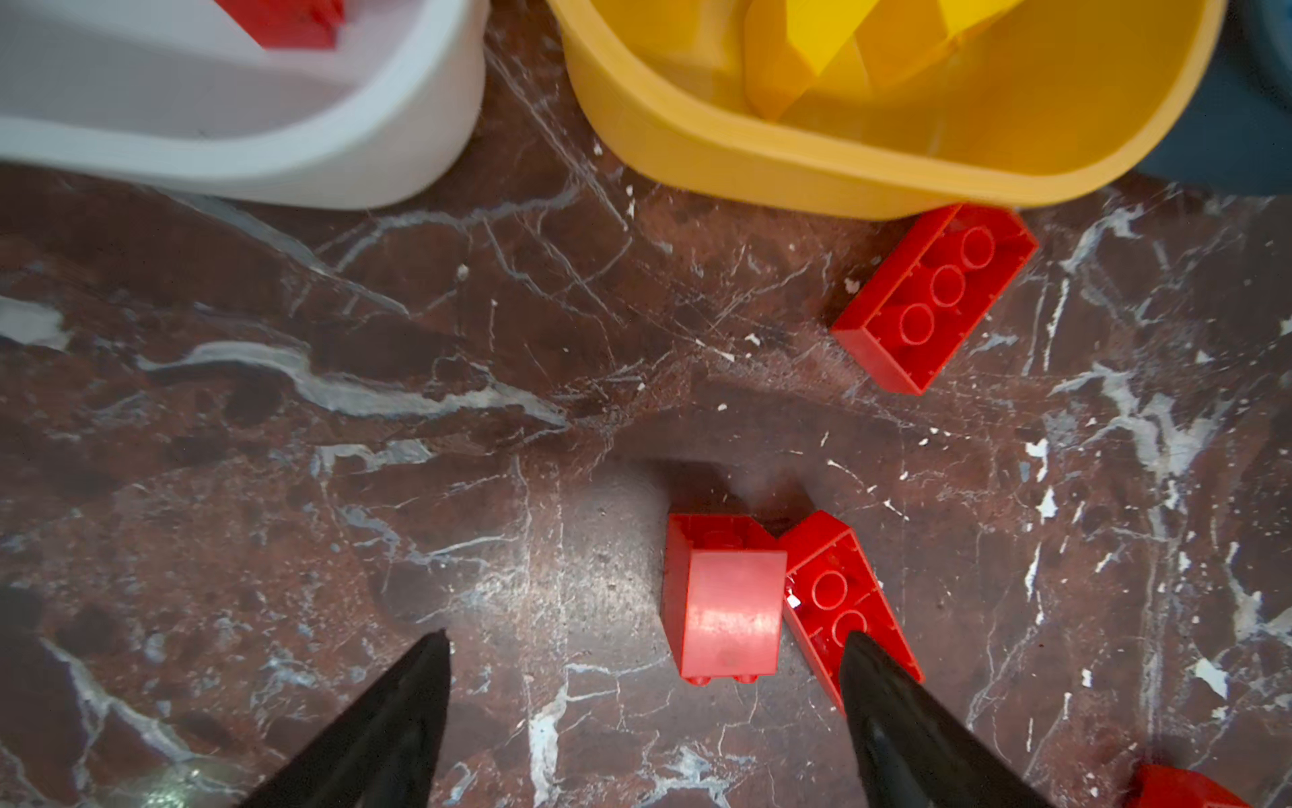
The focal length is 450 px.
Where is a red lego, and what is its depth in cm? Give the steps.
Position in the image: (908, 321)
Edges: (891, 254), (977, 323)
Size in the image = sqrt((977 - 891)^2 + (323 - 254)^2) = 110 px
Real size ≈ 3.6 cm
Distance from the camera = focal length * real size / size in the image = 450 * 3.6 / 110 = 14.7 cm
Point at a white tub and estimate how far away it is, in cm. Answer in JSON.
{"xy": [141, 91], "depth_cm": 12.6}
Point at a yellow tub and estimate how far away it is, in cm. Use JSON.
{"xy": [1025, 122], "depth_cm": 13.7}
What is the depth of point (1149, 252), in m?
0.189
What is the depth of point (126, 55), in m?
0.125
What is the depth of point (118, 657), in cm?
14.2
